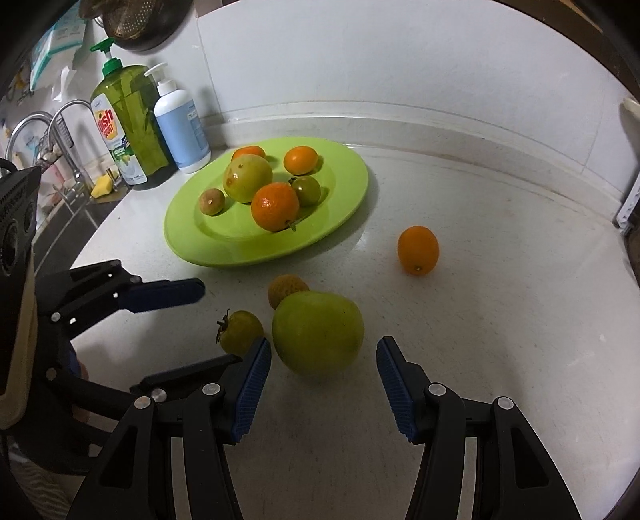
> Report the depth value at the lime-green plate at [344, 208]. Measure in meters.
0.196 m
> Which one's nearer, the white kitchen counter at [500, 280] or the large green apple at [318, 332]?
The large green apple
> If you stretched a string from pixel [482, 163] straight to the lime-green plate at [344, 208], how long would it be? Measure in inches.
9.0 in
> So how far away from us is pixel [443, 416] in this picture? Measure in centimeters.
6.2 cm
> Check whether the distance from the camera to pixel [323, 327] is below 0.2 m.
Yep
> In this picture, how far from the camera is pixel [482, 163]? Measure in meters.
0.257 m
